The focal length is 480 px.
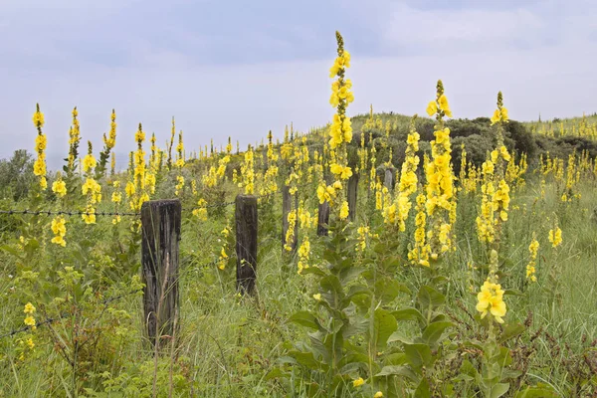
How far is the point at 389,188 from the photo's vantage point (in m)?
8.89

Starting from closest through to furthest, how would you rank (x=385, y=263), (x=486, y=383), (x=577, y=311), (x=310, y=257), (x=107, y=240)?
(x=486, y=383), (x=385, y=263), (x=577, y=311), (x=310, y=257), (x=107, y=240)

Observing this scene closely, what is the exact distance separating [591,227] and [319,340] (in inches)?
315

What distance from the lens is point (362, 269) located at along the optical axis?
2795 millimetres

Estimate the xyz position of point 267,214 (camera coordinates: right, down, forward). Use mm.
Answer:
(-504, 248, 7781)

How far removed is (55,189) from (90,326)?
3.00 metres

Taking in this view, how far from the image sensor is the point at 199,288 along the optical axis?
16.7 feet

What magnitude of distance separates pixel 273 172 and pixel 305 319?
291 inches

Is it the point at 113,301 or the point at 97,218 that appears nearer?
the point at 113,301

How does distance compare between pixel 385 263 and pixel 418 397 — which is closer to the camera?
pixel 418 397

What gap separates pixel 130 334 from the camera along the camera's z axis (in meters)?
3.43

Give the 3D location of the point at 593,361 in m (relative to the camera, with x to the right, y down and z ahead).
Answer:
(1.72, 0.95, 2.81)

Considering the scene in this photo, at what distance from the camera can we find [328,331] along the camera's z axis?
2.72m

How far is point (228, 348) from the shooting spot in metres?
3.54

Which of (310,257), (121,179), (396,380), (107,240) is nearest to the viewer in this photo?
(396,380)

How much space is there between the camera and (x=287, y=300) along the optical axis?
182 inches

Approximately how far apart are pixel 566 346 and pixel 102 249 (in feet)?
18.2

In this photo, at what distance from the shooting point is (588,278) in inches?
224

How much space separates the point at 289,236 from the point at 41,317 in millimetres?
3108

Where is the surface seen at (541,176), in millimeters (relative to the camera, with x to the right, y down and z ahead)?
(8569, -789, 17031)

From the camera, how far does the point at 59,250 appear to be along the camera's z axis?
17.6 ft

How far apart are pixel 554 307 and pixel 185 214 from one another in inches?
251

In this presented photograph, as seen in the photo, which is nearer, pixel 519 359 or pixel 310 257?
pixel 519 359
